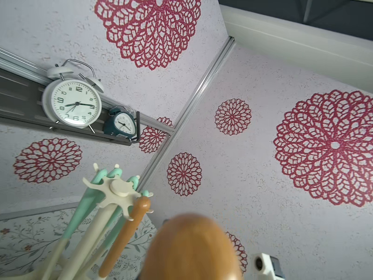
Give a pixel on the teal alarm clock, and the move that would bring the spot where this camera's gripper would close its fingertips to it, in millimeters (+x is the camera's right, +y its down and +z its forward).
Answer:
[122, 124], offset (-202, -95, 394)

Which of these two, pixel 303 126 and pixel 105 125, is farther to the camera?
pixel 303 126

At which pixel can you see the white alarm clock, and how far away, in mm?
[72,104], 352 mm

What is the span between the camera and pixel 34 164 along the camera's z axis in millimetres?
466

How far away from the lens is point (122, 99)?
540mm

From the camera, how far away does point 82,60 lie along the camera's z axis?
403 mm

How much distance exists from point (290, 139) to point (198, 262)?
0.672m

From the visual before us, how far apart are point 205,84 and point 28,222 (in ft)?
2.665

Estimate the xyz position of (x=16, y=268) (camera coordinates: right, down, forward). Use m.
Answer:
(-0.410, 0.293, 0.388)

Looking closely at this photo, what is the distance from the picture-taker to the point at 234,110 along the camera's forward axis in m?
0.726

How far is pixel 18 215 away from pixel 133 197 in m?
0.535

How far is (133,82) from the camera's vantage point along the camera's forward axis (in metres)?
0.533

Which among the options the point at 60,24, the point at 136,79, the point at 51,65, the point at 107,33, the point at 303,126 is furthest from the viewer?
the point at 303,126

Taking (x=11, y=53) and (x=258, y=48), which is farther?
(x=258, y=48)

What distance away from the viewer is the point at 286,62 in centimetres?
64.0

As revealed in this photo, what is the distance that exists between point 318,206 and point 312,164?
138 millimetres

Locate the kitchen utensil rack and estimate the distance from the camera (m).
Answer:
(120, 188), 0.211 m

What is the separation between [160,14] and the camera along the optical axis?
47.4 centimetres

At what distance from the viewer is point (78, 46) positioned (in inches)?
14.95

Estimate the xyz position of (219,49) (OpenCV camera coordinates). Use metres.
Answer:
(0.160, -0.405, 0.738)
